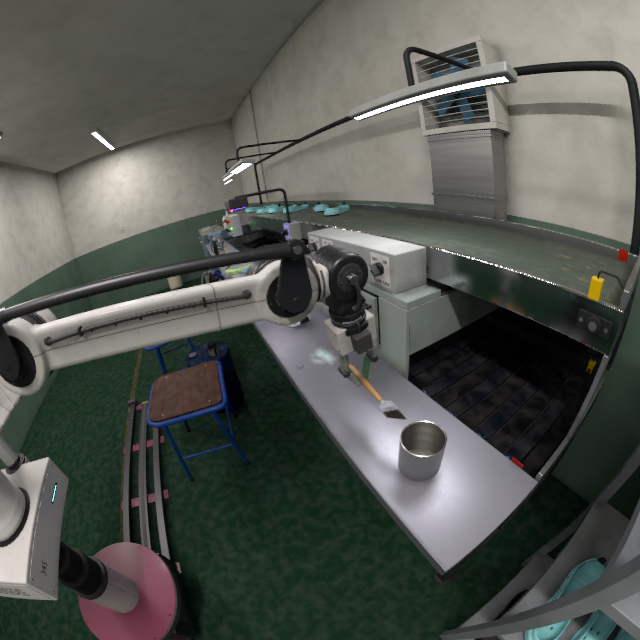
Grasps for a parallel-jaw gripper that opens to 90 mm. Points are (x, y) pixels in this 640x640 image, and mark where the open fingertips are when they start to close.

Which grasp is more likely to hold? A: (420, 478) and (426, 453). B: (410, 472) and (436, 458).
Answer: A

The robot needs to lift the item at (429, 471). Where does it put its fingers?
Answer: [[395, 455], [444, 463]]

